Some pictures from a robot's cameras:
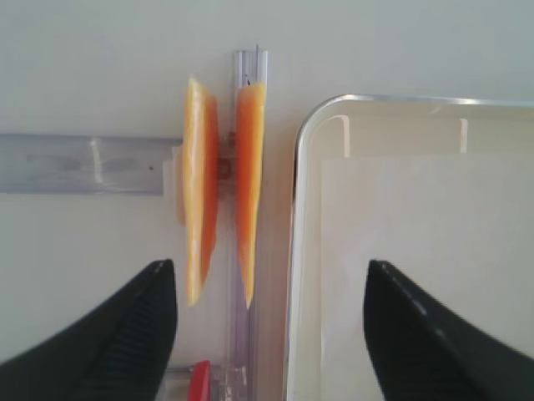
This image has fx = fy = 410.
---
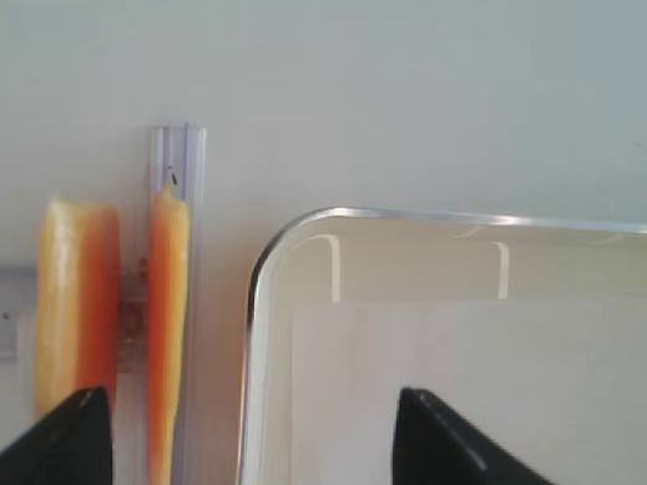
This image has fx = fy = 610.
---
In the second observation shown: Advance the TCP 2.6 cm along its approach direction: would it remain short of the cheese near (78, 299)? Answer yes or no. no
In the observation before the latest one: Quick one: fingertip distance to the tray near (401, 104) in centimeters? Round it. 15 cm
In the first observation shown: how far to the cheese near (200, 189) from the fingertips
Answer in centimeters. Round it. 5 cm
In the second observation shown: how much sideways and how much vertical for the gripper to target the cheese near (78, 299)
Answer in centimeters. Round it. left 4 cm, then up 2 cm
